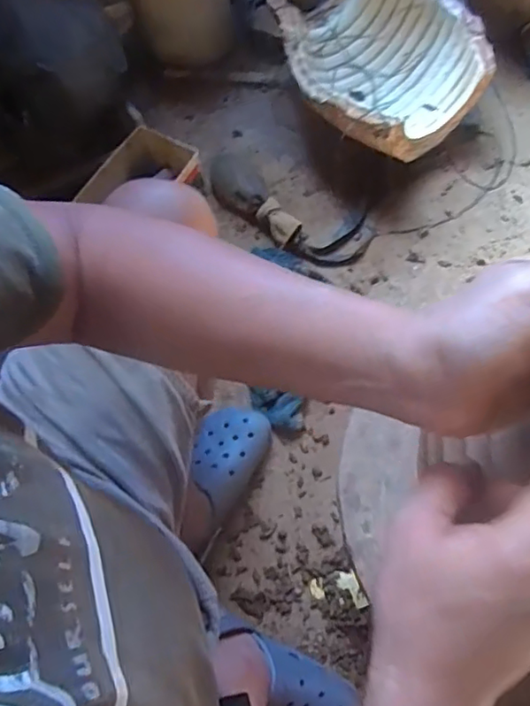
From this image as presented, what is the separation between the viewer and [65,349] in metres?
0.538

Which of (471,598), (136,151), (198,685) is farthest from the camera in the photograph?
(136,151)

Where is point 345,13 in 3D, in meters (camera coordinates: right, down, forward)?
(0.148, -0.623, 1.012)

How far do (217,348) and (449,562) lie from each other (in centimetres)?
16.1

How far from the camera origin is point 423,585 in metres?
0.260

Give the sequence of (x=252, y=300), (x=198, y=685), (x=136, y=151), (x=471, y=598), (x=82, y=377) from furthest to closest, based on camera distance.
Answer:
(x=136, y=151), (x=82, y=377), (x=198, y=685), (x=252, y=300), (x=471, y=598)

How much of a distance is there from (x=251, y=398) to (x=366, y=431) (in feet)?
1.064

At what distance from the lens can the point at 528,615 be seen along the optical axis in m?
0.246

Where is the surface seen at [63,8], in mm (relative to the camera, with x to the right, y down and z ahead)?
(-304, -525, 875)

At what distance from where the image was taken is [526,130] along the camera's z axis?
1012mm

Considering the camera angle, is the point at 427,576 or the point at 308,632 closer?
the point at 427,576

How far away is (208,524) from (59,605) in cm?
47.5

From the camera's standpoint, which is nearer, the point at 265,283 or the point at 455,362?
the point at 455,362

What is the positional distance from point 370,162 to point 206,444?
555 mm

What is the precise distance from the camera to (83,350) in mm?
539

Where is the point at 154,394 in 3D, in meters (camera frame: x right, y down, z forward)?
(-0.102, 0.038, 0.541)

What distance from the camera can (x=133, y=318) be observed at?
328mm

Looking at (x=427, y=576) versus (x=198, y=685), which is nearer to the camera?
(x=427, y=576)

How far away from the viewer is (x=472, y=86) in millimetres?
913

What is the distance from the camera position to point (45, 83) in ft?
2.676

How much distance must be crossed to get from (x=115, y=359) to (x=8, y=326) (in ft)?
0.734

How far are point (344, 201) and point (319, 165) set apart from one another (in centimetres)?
8.0

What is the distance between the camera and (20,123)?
79.8cm
